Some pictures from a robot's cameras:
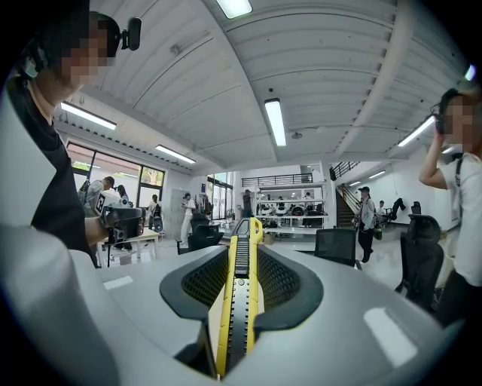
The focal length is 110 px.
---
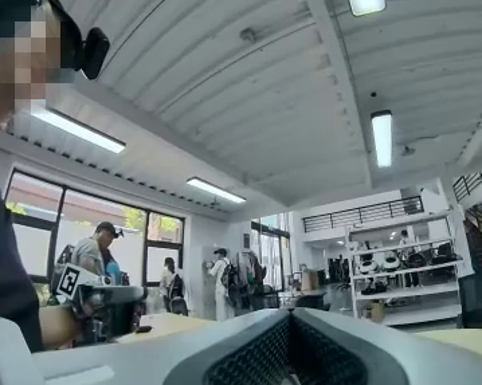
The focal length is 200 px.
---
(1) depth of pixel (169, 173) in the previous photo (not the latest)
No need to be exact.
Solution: About 13 feet
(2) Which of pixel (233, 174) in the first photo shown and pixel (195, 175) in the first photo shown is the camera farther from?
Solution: Pixel (233, 174) in the first photo shown
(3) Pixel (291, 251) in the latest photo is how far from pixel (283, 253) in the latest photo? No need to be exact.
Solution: About 1 foot
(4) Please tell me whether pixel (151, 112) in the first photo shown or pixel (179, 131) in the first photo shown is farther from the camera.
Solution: Pixel (179, 131) in the first photo shown
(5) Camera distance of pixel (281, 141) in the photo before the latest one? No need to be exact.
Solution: About 7 feet
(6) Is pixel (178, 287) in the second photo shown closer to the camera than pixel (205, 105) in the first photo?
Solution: No
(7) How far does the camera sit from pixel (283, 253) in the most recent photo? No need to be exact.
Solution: About 21 feet
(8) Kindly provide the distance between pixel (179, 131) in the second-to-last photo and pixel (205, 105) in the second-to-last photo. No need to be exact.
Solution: About 3 feet
